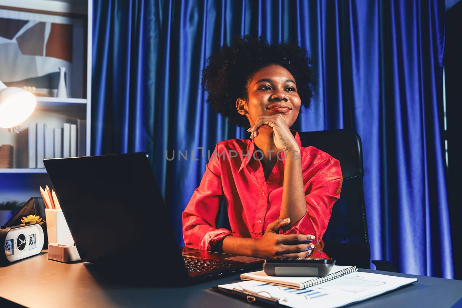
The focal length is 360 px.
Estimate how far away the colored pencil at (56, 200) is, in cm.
116.2
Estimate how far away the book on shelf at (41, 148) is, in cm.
186.2
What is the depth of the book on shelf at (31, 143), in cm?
185.6
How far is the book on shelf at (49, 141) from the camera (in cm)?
188.2
